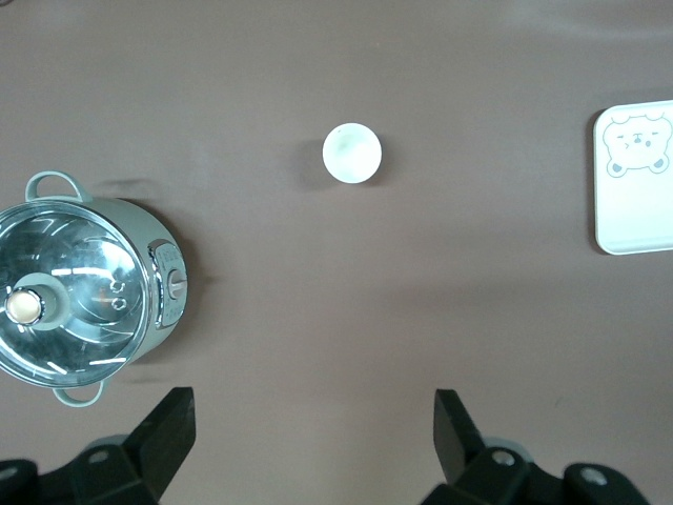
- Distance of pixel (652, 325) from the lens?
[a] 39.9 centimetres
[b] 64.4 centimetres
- [b] 64.4 centimetres
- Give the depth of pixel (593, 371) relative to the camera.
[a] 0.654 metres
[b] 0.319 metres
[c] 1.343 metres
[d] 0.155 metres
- [a] 0.654 metres
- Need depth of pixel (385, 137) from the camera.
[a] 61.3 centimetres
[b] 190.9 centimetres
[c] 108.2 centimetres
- [a] 61.3 centimetres
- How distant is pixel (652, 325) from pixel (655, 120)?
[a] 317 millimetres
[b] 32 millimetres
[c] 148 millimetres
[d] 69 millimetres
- [a] 317 millimetres
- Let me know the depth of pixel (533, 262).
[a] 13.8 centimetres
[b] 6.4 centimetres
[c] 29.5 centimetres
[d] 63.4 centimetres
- [d] 63.4 centimetres
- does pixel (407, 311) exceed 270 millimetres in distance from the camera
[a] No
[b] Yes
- [b] Yes
